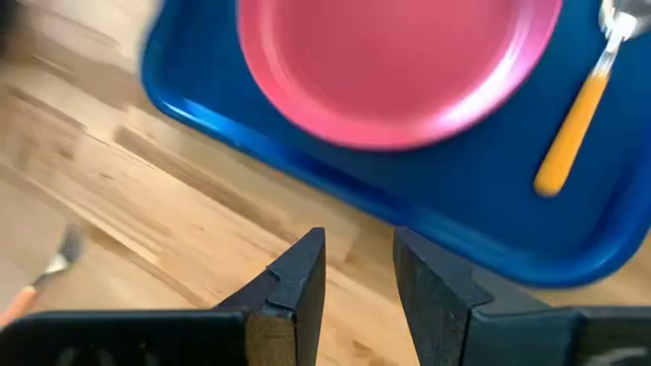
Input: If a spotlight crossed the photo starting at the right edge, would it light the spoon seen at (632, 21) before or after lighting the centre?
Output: Before.
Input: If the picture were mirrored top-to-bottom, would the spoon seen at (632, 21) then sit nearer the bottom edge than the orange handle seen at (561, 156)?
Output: Yes.
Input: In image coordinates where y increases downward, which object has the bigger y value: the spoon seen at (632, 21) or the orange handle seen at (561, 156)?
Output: The orange handle.
